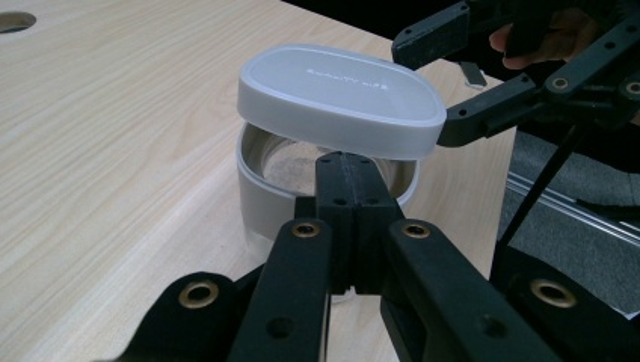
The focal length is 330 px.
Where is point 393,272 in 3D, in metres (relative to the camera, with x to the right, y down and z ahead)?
(0.017, 0.022, 0.078)

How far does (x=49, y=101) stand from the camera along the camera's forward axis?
276mm

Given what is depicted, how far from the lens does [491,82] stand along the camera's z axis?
0.380 meters

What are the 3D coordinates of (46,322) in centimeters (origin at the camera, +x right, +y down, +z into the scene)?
(-14.6, 7.5, 17.3)

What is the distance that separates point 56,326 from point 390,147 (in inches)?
7.70

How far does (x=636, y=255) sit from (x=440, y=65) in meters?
1.102

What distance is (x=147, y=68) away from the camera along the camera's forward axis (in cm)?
32.1

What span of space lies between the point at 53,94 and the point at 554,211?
1.304m

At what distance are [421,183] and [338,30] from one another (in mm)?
251

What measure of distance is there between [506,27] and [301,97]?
0.151 metres

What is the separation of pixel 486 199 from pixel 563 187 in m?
1.148

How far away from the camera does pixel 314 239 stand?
0.237ft

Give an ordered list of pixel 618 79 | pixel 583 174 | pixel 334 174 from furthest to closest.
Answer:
pixel 583 174
pixel 618 79
pixel 334 174

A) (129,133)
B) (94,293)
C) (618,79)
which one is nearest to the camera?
(618,79)

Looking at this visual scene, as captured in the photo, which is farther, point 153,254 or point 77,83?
point 77,83

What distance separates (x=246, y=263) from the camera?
0.680 feet

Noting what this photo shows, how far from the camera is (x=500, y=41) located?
0.191 meters

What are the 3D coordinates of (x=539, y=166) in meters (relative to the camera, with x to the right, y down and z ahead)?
(0.813, -0.054, 1.203)

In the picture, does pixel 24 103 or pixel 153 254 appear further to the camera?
pixel 24 103

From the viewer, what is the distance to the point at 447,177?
276 millimetres

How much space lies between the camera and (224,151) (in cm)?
26.4

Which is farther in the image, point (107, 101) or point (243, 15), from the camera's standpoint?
point (243, 15)

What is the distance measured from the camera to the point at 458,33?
0.555 ft
